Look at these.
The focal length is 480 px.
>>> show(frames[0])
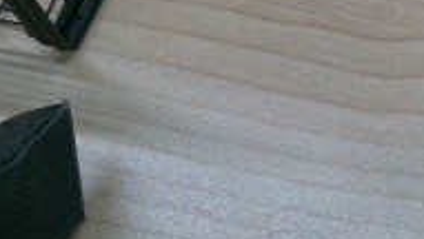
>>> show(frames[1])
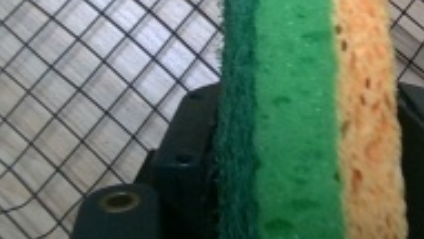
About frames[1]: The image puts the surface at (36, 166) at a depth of 0.178 m.
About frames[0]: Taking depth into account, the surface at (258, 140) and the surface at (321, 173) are 0.015 m apart.
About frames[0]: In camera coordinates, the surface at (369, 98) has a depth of 0.103 m.
